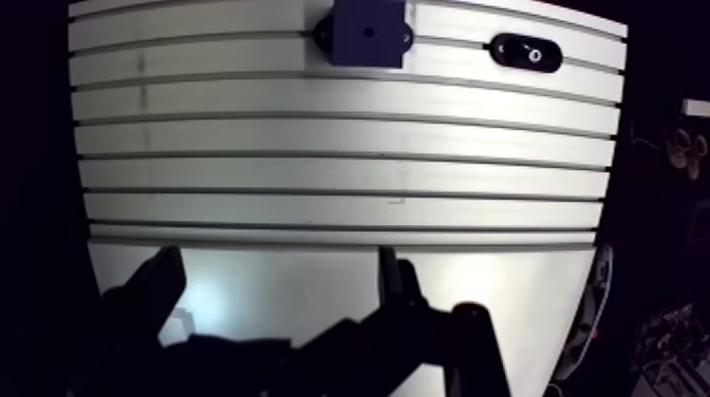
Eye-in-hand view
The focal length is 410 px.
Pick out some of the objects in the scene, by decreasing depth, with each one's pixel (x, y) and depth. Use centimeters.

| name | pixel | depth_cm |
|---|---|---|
| black oval plastic part | [541, 55] | 44.0 |
| dark blue square block | [367, 33] | 39.3 |

